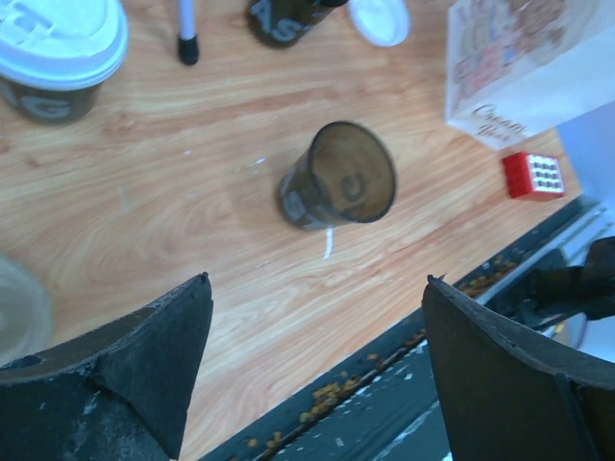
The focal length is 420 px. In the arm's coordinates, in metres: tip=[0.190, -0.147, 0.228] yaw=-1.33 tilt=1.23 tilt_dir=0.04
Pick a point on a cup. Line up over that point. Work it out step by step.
Cup: pixel (337, 186)
Where the gripper would land: (178, 321)
Gap right in the picture ≈ 0.137 m
Gap up in the picture ≈ 0.138 m
Picture right, in the arm's axes = (cos(yaw), sin(yaw)) = (cos(-1.33), sin(-1.33)) = (0.238, -0.971)
Picture up, in the arm's axes = (-sin(yaw), cos(yaw)) = (0.971, 0.238)
Move = gap right × picture right + gap up × picture up = 0.137 × (0.238, -0.971) + 0.138 × (0.971, 0.238) = (0.167, -0.100) m
Goal = tip + move = (0.190, -0.147) + (0.167, -0.100) = (0.357, -0.247) m
Distance to move = √(0.167² + (-0.100)²) = 0.195 m
Lined up before the move (within 0.02 m)? 0.195 ≥ 0.02, so no
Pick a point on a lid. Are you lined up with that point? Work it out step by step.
Lid: pixel (48, 42)
Where the gripper would land: (178, 321)
Gap right in the picture ≈ -0.110 m
Gap up in the picture ≈ 0.142 m
Picture right, in the arm's axes = (cos(yaw), sin(yaw)) = (cos(-1.33), sin(-1.33)) = (0.238, -0.971)
Picture up, in the arm's axes = (-sin(yaw), cos(yaw)) = (0.971, 0.238)
Move = gap right × picture right + gap up × picture up = -0.110 × (0.238, -0.971) + 0.142 × (0.971, 0.238) = (0.112, 0.141) m
Goal = tip + move = (0.190, -0.147) + (0.112, 0.141) = (0.302, -0.006) m
Distance to move = √(0.112² + 0.141²) = 0.180 m
Lined up (within 0.02 m)? 0.180 ≥ 0.02, so no
